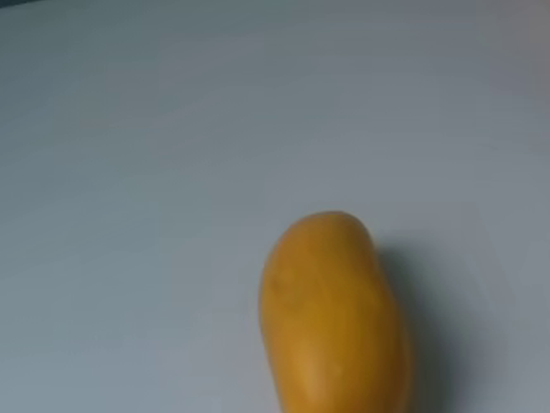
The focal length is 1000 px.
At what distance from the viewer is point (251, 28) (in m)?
0.64

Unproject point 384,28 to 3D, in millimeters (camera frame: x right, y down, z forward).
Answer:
(67, -108, 619)

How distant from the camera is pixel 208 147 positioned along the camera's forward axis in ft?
1.87

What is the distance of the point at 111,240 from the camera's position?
534 millimetres

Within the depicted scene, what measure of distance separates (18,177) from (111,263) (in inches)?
3.74

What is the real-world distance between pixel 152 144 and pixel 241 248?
10.2 cm

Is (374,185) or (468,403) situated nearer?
(468,403)

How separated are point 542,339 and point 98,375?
0.21 metres

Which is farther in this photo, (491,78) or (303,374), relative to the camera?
(491,78)

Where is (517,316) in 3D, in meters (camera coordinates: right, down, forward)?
(0.112, 0.050, 0.455)

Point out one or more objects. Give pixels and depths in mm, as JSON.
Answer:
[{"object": "mango", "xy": [332, 331], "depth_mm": 399}]

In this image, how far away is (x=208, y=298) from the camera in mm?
494

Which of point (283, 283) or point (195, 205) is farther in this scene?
point (195, 205)

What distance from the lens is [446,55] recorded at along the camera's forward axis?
0.59 metres

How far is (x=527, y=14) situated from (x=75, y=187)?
11.21 inches

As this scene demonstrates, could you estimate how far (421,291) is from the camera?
47.4cm

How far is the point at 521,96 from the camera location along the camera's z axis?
1.825 feet

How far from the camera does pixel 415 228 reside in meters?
0.50
